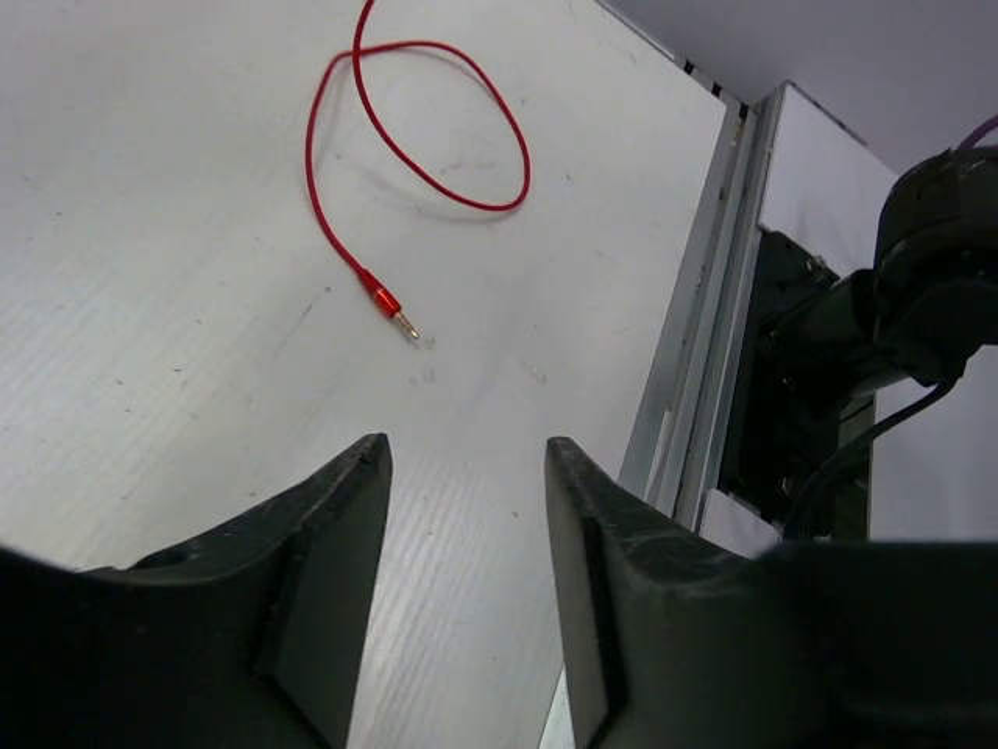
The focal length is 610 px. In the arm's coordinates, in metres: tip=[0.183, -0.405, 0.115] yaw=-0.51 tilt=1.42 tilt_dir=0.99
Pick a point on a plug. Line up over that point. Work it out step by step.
Plug: at (390, 306)
Going straight down, the gripper lands at: (362, 539)
Error right in the image ≈ -0.002 m
Error up in the image ≈ 0.096 m
Image right, in the arm's axes = (cos(yaw), sin(yaw)) = (cos(-0.51), sin(-0.51)) = (0.873, -0.488)
Image up, in the arm's axes = (-sin(yaw), cos(yaw)) = (0.488, 0.873)
Move = error right × image right + error up × image up = -0.002 × (0.873, -0.488) + 0.096 × (0.488, 0.873) = (0.045, 0.085) m
New position = tip + move = (0.183, -0.405) + (0.045, 0.085) = (0.228, -0.320) m
Length of the move = √(0.045² + 0.085²) = 0.096 m
Lined up before moving (within 0.02 m)? 0.096 ≥ 0.02, so no
